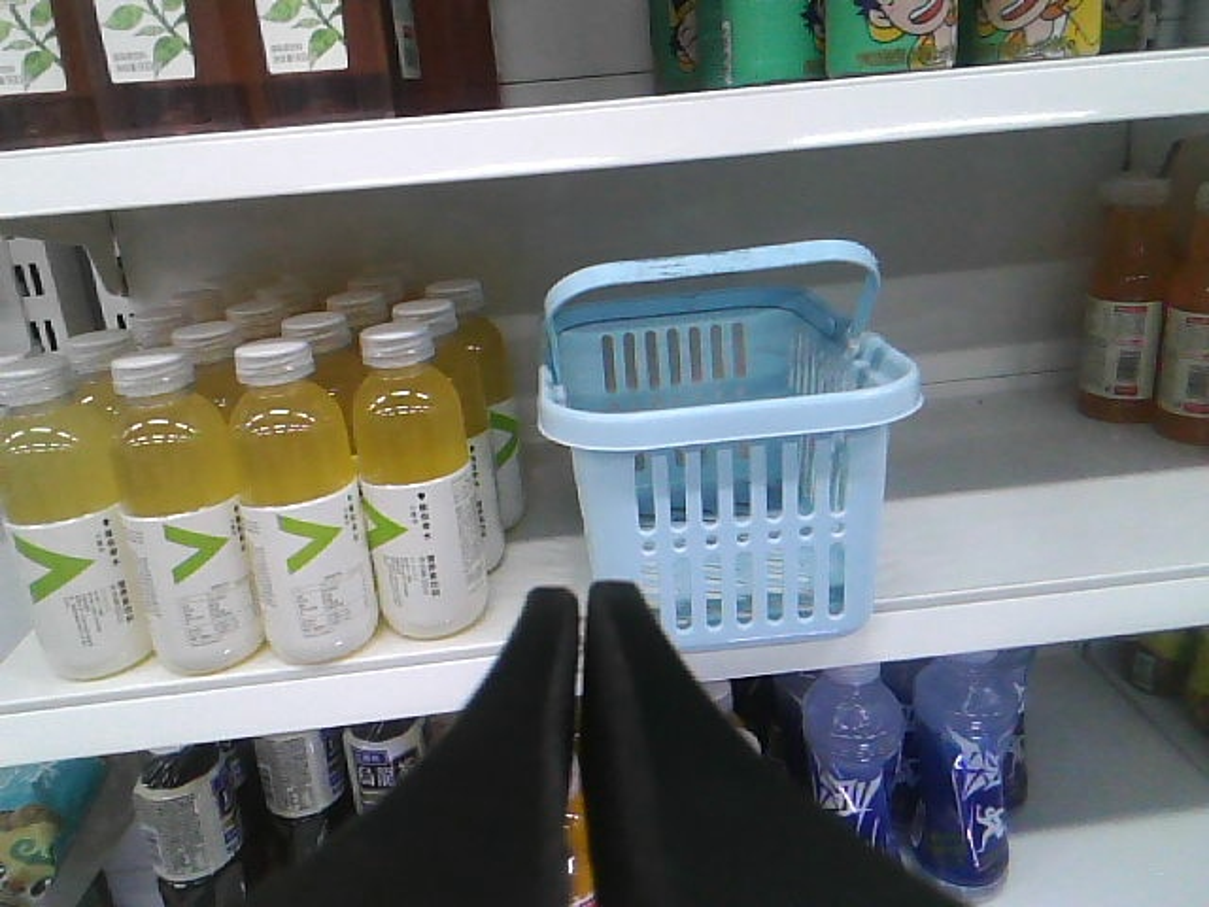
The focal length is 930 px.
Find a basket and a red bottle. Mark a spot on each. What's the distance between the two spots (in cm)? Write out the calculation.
Basket: at (724, 416), depth ~ 44.5 cm
Red bottle: at (161, 67), depth ~ 46.0 cm
Gap across the image ~ 32.3 cm
Depth gap = 46.0 - 44.5 = 1.5 cm
Straight-line distance = sqrt(gap across the image**2 + depth gap**2) = sqrt(32.3**2 + 1.5**2) = 32.3 cm
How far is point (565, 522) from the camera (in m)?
0.696
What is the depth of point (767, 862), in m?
0.063
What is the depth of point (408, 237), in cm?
81.1
